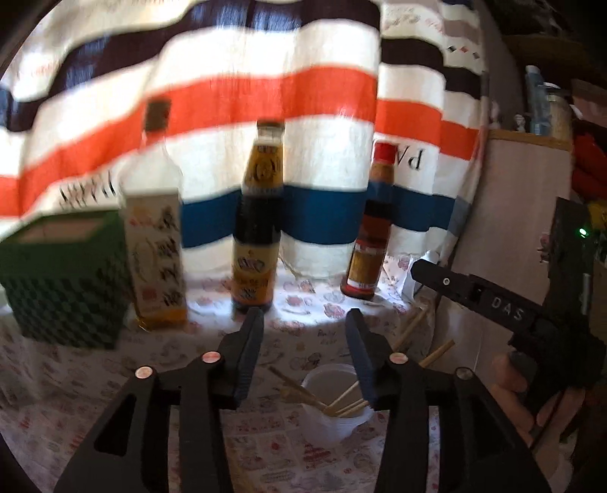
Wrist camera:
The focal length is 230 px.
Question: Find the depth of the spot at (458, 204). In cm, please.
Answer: It's 33.0 cm away.

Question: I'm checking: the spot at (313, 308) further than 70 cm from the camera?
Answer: no

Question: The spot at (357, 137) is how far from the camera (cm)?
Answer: Somewhere near 22.2 cm.

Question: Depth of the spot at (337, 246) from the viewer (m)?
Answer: 0.266 m.

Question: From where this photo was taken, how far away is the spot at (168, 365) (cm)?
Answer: Estimated at 23.0 cm.

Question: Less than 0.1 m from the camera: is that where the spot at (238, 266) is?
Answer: no

